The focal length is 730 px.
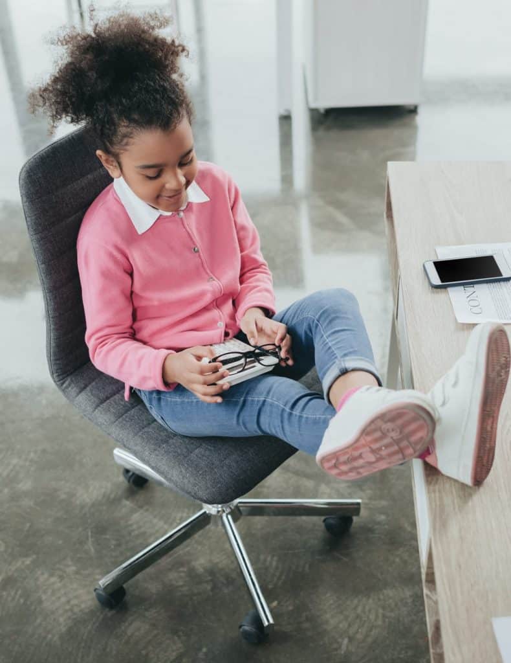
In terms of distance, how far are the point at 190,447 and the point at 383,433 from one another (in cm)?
44

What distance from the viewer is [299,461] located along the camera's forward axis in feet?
6.04

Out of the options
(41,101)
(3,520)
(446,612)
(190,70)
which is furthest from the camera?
(190,70)

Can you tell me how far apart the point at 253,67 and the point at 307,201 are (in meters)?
1.44

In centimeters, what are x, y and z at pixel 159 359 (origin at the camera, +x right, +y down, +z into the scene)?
(-17, 5, 127)

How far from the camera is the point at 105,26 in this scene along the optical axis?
122 cm

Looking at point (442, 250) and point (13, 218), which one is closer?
point (442, 250)

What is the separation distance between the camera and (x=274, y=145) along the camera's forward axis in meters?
3.30

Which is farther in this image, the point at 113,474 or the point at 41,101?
the point at 113,474

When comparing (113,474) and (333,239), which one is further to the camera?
(333,239)

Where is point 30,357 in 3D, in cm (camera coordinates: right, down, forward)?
(-68, 8, 222)

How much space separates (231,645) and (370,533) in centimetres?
40

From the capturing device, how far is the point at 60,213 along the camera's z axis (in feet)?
4.26

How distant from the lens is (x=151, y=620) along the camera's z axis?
4.99ft

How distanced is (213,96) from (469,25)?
1733 millimetres

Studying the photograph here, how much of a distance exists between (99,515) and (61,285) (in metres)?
0.66

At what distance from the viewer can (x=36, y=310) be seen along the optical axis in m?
2.41

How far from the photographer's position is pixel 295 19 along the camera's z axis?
4441mm

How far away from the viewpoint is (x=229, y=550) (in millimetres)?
1651

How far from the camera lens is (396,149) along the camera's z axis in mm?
3162

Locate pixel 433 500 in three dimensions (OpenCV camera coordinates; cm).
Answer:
(23, 22, 93)

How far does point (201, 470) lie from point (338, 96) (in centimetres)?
256

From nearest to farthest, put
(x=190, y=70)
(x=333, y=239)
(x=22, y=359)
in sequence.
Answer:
1. (x=22, y=359)
2. (x=333, y=239)
3. (x=190, y=70)
